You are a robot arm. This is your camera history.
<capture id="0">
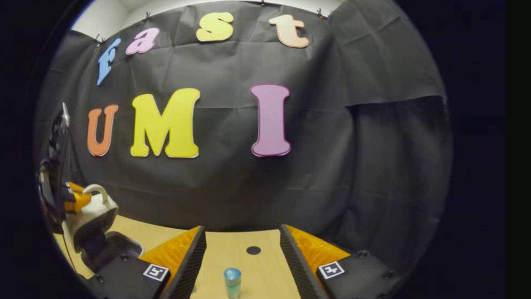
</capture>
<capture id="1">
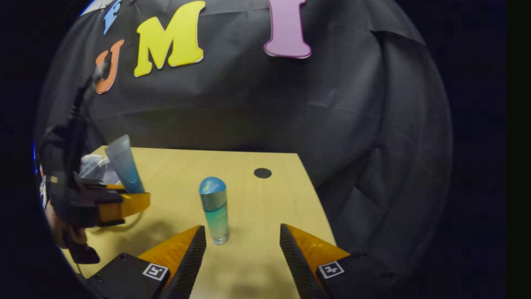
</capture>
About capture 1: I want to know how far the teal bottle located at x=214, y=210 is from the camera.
approximately 0.22 metres

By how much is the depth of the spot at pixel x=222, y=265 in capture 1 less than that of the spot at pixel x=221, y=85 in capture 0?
0.44 metres

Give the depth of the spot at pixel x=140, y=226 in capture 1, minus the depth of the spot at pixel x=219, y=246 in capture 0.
-0.28 metres

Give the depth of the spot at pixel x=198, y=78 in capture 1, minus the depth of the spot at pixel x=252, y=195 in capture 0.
-0.17 metres

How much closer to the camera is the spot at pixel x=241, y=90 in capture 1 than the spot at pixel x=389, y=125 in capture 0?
0.13 metres

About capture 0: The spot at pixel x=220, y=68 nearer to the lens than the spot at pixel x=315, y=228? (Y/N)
Y

